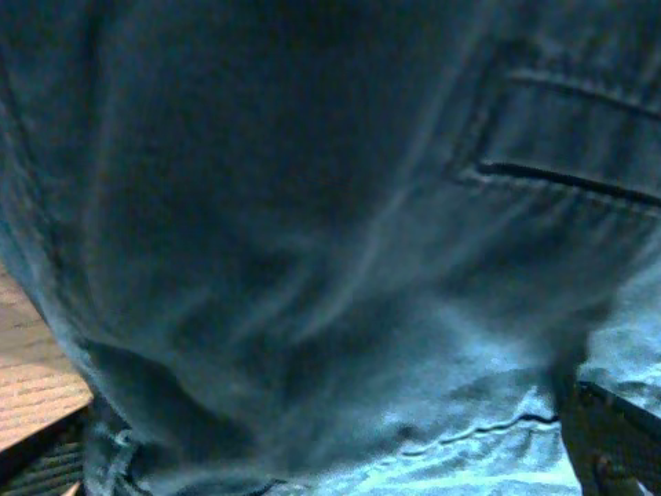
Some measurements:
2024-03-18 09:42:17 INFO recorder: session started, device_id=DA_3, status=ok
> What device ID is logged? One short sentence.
The logged device ID is DA_3.
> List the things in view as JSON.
["blue fabric garment", "wooden surface", "gripper fingers"]
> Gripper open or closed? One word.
Open
> For this image, determine the depth of the blue cloth seen at (366, 248). (Unit: cm) Roughly is fine. Number only.
8
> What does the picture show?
A close-up of dark blue, denim-like fabric with stitched seams lies over a wooden surface, with dark gripper fingers at the lower corners.
> please estimate depth for pixel (65, 168)
(Unit: cm) Roughly is fine. Number only.
7
> How far is the blue cloth seen at (366, 248) away from pixel (4, 207) (cm)? Roughly is fine. Number only.
6
> What depth would a depth sensor at the camera report for pixel (4, 207) (cm)? Roughly is fine. Number only.
8
